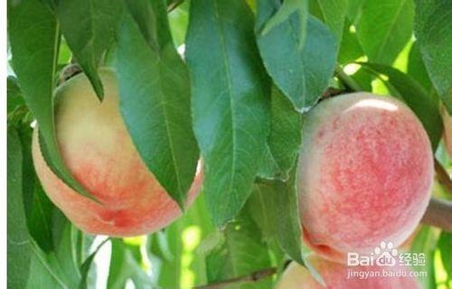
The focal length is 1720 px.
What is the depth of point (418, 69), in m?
0.833
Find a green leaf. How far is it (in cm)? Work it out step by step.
Pixel: (35, 197)
Opposite edges: (22, 125), (46, 252)
Size in the image = √((46 − 22)² + (252 − 125)²) = 129 px
Physical size ≈ 5.8 cm
Distance = focal length × physical size / size in the image = 1720 × 5.8 / 129 = 77.3 cm
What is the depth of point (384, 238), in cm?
72.9
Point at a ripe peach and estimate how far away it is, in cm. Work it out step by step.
Pixel: (104, 165)
Opposite edges: (61, 88), (140, 234)
Size in the image = √((140 − 61)² + (234 − 88)²) = 166 px
Physical size ≈ 6.8 cm
Distance = focal length × physical size / size in the image = 1720 × 6.8 / 166 = 70.5 cm
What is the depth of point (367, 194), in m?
0.716
